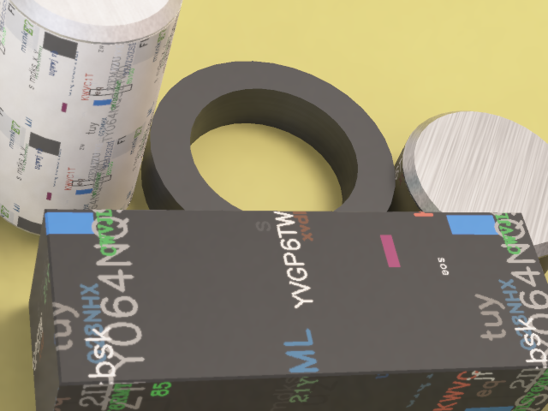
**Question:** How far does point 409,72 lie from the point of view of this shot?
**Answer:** Looking through the camera, point 409,72 is about 24.4 inches away.

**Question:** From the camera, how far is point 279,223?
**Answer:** In this image, the depth of point 279,223 is roughly 17.9 inches.

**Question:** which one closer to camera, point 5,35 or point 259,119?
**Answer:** Weighing point 5,35 against point 259,119 for camera distance, the nearer is point 5,35.

